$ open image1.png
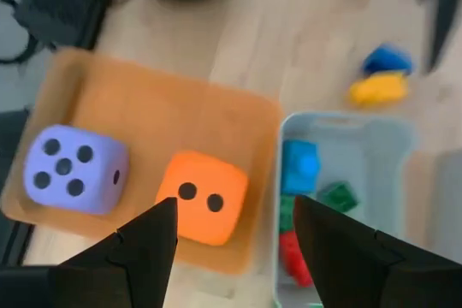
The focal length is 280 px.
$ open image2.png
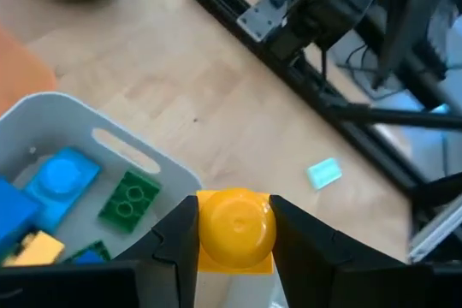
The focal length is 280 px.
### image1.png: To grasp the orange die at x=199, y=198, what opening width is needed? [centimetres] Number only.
7.7

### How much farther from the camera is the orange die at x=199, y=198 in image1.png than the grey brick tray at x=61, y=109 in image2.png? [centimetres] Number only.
6.7

